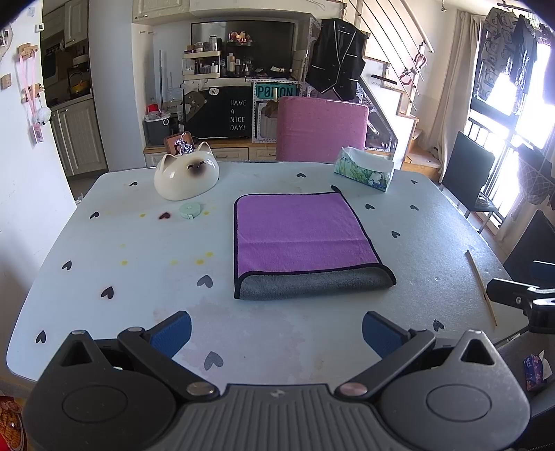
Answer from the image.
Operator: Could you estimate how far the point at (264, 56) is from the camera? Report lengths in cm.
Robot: Around 189.4 cm
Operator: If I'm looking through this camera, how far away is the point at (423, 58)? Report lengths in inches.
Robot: Around 61.8 in
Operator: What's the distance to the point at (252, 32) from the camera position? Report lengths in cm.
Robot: Around 171.2 cm
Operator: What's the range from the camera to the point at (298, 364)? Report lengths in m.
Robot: Around 0.348 m
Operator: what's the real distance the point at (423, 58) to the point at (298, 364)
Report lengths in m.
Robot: Around 2.634 m
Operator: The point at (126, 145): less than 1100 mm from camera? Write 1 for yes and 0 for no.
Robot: 0
